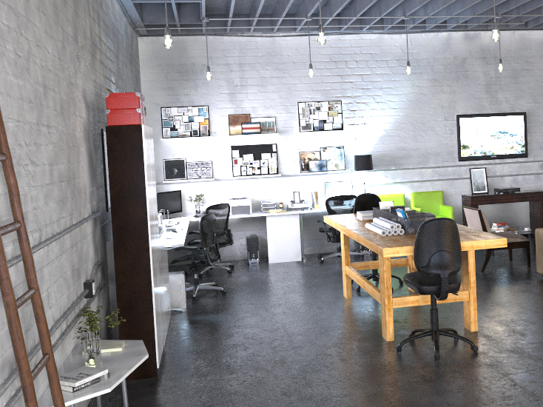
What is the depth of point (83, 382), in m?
3.712
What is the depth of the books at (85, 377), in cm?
371.6
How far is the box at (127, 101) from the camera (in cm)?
530.7
